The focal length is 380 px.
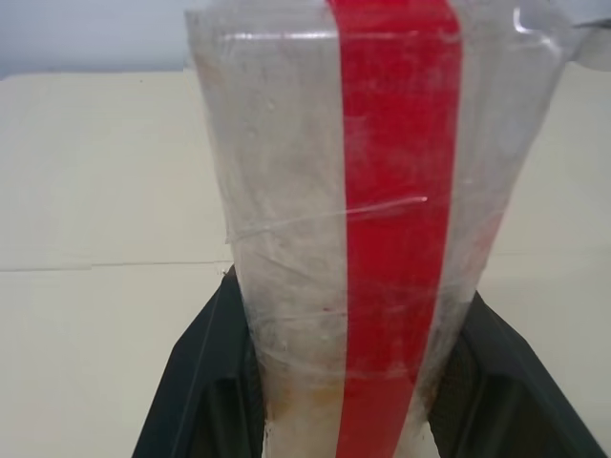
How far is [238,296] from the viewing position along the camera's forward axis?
0.07 m

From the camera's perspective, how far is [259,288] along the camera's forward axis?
0.06m

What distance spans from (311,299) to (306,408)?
0.86 inches

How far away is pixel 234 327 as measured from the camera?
0.204ft

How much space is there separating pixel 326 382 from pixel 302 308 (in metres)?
0.01

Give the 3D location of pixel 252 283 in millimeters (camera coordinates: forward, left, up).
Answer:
(63, 9, -9)

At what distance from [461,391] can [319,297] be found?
0.03 meters

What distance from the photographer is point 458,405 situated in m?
0.06

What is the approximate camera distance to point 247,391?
59 millimetres

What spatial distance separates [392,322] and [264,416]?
1.23 inches

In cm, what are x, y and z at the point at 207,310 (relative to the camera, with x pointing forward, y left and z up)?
(6.6, 1.7, -1.4)

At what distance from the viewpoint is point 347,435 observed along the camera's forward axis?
0.222ft

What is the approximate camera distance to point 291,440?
2.79 inches

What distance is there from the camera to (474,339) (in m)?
0.06

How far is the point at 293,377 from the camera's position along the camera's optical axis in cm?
6.4

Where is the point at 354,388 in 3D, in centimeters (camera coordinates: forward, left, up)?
(6.3, -0.8, -2.6)

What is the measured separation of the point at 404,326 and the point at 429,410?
22 millimetres
